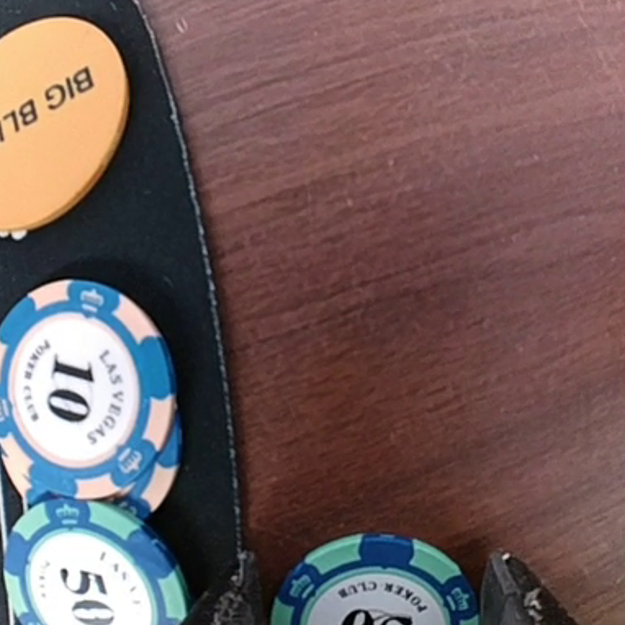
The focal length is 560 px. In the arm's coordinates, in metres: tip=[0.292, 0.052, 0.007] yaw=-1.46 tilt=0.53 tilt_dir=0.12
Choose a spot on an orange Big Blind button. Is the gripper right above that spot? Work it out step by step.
Orange Big Blind button: pixel (36, 115)
Spot straight below the gripper: (375, 587)
Error right in the picture ~ -0.068 m
Error up in the picture ~ 0.092 m
Picture right, in the arm's axes = (cos(yaw), sin(yaw)) = (cos(-1.46), sin(-1.46)) = (0.111, -0.994)
Picture up, in the arm's axes = (-sin(yaw), cos(yaw)) = (0.994, 0.111)
Move = error right * picture right + error up * picture up = -0.068 * (0.111, -0.994) + 0.092 * (0.994, 0.111) = (0.084, 0.078) m
Goal = tip + move = (0.292, 0.052) + (0.084, 0.078) = (0.376, 0.130) m
Length of the move = sqrt(0.084**2 + 0.078**2) = 0.115 m
Lined up (within 0.02 m)? 0.115 >= 0.02, so no
